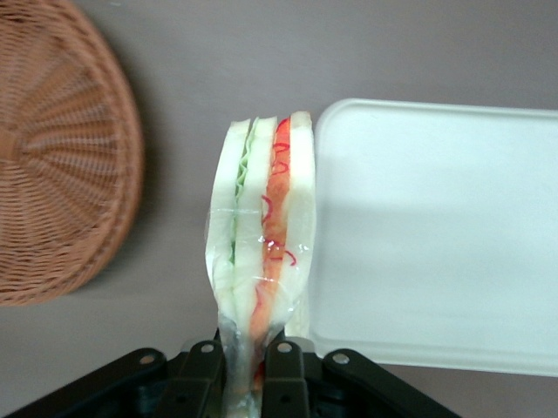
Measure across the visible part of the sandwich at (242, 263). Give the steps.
True span ~ 4.5 cm
Edge pixels: (205, 262), (310, 266)
Apparent span = sqrt((310 - 205)**2 + (266 - 262)**2) = 105 px
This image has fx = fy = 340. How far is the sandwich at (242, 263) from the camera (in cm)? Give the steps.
Depth = focal length * true span / apparent span = 340 * 4.5 / 105 = 14.6 cm
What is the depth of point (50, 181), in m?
0.325
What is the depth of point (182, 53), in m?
0.310
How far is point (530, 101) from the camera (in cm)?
30.6
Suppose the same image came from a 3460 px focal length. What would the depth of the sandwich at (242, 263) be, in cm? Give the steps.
Depth = focal length * true span / apparent span = 3460 * 4.5 / 105 = 148.3 cm
